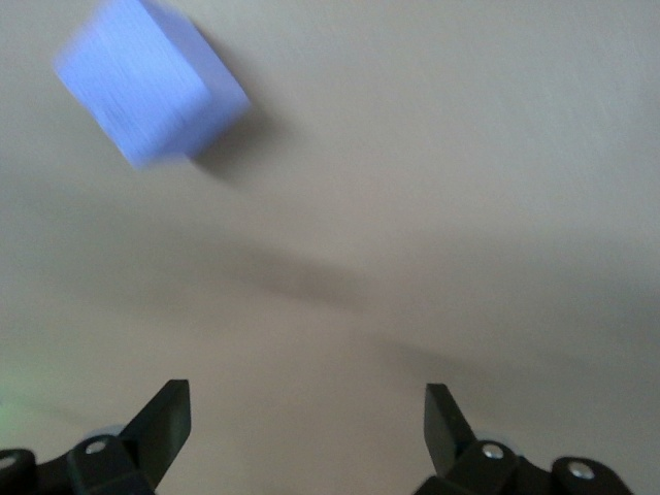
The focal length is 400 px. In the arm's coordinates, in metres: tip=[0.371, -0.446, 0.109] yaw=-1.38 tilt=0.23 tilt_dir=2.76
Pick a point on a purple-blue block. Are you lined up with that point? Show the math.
Purple-blue block: pixel (140, 67)
Going straight down, the gripper lands at: (339, 296)
Offset right in the image ~ -0.086 m
Offset up in the image ~ 0.140 m
Image right, in the arm's axes = (cos(yaw), sin(yaw)) = (cos(-1.38), sin(-1.38)) = (0.190, -0.982)
Image up, in the arm's axes = (-sin(yaw), cos(yaw)) = (0.982, 0.190)
Move = offset right * image right + offset up * image up = -0.086 * (0.190, -0.982) + 0.140 * (0.982, 0.190) = (0.121, 0.111) m
New position = tip + move = (0.371, -0.446) + (0.121, 0.111) = (0.492, -0.335) m
Length of the move = sqrt(0.121**2 + 0.111**2) = 0.164 m
Lined up (within 0.02 m)? 0.164 >= 0.02, so no
